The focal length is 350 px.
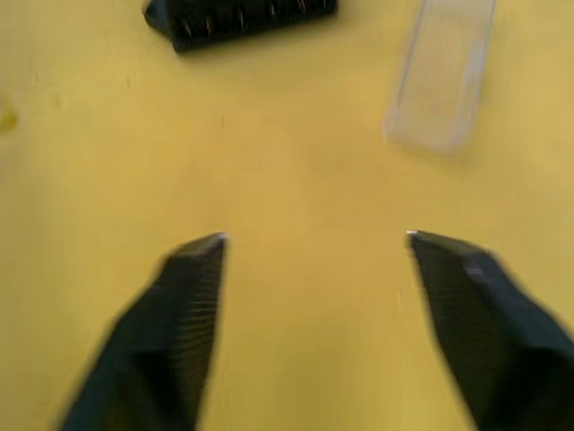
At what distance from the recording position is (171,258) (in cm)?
7.8

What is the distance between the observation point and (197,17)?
0.18m

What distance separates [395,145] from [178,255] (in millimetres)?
134

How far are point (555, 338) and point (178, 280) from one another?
0.225 ft

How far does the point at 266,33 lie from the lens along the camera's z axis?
7.68 inches

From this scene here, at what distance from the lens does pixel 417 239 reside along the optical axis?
0.330 feet

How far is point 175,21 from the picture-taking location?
177 millimetres

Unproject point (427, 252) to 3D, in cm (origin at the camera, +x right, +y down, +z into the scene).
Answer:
(3.6, 1.1, 9.4)

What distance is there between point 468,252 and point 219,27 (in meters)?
0.17

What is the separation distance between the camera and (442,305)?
0.08 m

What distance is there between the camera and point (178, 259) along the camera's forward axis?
0.253 ft

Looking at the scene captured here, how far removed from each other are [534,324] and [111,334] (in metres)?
0.07

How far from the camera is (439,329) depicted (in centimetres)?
8.6

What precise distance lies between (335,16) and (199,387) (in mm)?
200

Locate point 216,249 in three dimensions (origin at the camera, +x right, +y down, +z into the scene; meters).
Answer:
(-0.019, 0.010, 0.092)

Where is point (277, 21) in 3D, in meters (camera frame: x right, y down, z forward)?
(-0.006, -0.100, 0.187)

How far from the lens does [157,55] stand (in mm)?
191
